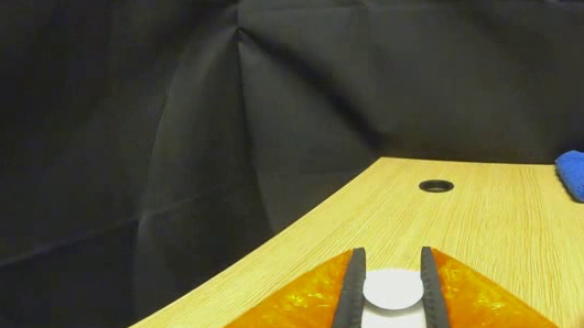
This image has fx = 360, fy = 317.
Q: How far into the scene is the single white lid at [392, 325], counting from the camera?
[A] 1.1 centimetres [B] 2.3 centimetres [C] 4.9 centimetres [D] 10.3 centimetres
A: D
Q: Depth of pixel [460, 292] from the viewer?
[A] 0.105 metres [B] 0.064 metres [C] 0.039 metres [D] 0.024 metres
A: A
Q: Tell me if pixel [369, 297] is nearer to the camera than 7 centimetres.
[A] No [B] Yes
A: A
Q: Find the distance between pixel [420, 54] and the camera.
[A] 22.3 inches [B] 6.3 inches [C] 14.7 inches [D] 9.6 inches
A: A
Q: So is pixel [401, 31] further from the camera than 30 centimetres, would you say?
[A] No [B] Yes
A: B
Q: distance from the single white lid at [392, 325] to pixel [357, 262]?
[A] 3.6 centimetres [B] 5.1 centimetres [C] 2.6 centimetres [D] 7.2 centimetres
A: A
